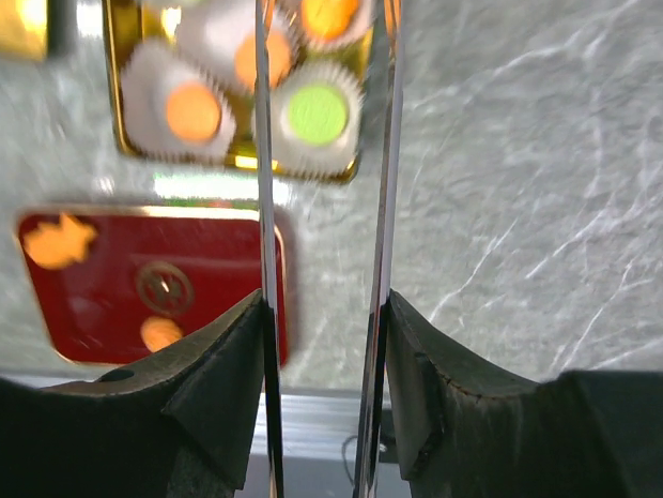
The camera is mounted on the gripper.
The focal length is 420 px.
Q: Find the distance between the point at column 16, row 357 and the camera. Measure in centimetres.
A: The camera is 45.5 cm from the point at column 16, row 357.
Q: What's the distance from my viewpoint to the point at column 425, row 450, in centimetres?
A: 7.5 cm, roughly.
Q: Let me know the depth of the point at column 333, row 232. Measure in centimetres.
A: It's 36.5 cm away.
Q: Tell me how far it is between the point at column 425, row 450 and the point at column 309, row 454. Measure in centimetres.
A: Estimated: 44.7 cm.
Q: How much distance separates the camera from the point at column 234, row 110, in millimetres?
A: Roughly 306 mm from the viewpoint.
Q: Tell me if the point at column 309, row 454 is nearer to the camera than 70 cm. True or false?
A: True
